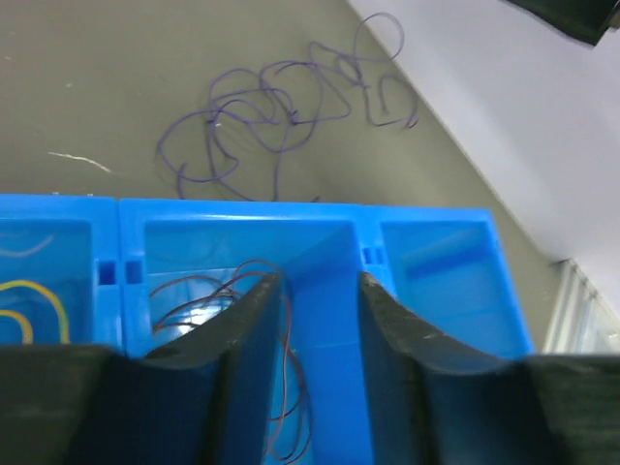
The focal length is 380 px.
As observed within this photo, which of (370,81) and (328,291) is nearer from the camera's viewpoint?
(328,291)

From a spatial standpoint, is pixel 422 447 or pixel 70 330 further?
pixel 70 330

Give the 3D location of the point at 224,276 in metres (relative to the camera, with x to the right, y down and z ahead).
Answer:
(-0.073, 0.035, 0.303)

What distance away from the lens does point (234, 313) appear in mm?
101

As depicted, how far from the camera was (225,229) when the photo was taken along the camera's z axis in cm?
21.9

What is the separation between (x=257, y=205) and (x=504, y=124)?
1.507 ft

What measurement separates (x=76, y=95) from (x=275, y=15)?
25.7cm

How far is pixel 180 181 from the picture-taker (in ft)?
1.04

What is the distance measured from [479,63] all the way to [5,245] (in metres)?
0.55

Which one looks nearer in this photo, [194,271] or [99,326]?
[99,326]

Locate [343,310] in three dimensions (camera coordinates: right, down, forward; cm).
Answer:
(2.0, 5.4, 26.6)

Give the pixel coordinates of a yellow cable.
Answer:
(48, 294)

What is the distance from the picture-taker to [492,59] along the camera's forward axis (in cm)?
49.9

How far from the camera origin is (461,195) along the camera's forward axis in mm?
527

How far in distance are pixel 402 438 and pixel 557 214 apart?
0.62 m

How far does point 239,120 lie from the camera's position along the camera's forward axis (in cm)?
37.0

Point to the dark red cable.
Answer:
(210, 297)

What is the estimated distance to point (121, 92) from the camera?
31.5 centimetres

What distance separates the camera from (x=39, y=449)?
0.095 ft
